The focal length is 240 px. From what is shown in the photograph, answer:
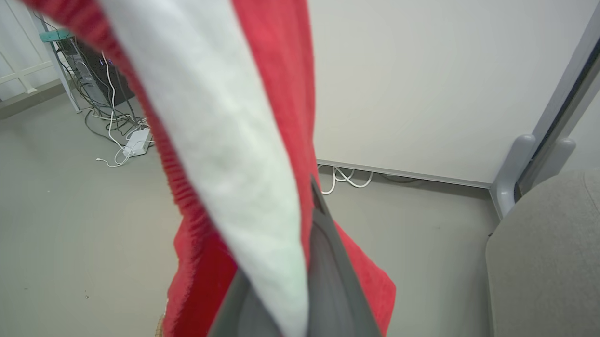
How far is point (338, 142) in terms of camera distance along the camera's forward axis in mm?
721

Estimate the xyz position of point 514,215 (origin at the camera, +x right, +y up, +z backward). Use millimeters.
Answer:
(366, -80, -389)

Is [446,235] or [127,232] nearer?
[446,235]

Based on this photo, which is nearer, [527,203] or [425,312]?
[527,203]

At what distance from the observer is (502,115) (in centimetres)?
52.1

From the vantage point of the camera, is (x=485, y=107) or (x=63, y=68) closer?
(x=485, y=107)

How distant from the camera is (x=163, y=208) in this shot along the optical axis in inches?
31.09

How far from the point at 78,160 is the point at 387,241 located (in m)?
1.395

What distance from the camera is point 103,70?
4.412 feet

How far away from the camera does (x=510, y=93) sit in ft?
1.604

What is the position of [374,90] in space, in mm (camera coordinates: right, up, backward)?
(186, 196, -584)

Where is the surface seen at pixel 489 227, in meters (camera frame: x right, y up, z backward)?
(0.513, -0.161, -0.622)

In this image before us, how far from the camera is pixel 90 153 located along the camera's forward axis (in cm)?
111.3

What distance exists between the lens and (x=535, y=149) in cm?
54.4

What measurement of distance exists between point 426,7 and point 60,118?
214.6cm

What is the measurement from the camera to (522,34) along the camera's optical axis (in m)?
0.421

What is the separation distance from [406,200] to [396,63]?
1.329 feet

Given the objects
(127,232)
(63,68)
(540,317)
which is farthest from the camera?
(63,68)

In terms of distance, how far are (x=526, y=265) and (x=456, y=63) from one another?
1.315 ft

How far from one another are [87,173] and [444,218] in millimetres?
1388

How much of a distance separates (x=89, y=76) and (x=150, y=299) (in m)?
1.521

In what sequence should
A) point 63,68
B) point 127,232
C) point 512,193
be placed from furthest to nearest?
1. point 63,68
2. point 127,232
3. point 512,193

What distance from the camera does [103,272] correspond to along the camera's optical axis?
2.067ft
